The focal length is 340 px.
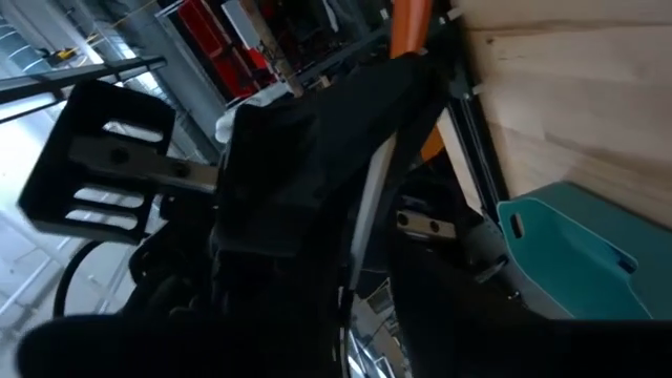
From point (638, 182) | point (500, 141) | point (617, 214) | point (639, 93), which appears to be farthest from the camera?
point (500, 141)

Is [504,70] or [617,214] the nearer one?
[617,214]

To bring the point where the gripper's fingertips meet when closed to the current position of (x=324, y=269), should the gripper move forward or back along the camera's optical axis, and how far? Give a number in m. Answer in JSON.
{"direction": "back", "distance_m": 0.031}

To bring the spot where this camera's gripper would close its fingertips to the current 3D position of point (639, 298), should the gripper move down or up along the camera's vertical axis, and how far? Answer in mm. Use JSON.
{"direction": "down", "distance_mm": 68}

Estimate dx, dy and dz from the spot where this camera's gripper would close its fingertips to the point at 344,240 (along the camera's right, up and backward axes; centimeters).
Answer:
(-0.8, 0.3, -0.4)

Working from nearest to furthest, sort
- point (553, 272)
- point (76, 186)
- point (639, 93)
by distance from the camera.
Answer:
1. point (76, 186)
2. point (639, 93)
3. point (553, 272)

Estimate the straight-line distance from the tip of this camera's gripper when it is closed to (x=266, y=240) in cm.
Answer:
3.6

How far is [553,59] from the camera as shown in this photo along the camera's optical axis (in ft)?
1.070

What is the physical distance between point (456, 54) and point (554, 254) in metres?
0.307

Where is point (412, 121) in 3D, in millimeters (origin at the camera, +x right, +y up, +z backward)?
(19, 19, -89)

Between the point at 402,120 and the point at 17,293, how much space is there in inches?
152.71

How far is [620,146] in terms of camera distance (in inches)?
12.31

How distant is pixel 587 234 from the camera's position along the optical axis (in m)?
0.426

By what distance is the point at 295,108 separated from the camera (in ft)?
0.384

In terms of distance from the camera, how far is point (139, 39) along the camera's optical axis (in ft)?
13.008

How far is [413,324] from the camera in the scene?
0.274ft

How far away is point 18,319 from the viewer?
272.6 cm

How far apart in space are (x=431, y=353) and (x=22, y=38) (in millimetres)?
4778

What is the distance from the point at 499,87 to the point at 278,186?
1.347 ft

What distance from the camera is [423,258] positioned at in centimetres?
8.4

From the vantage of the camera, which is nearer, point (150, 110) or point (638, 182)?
point (150, 110)

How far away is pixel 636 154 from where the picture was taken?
301 mm

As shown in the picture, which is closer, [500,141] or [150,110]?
[150,110]

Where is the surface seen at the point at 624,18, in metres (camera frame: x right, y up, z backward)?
(0.209, 0.128, -0.246)

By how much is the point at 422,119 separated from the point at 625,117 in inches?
12.03

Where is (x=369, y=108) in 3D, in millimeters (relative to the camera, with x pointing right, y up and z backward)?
(8, 22, -88)

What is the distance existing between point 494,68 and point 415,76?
40.4cm
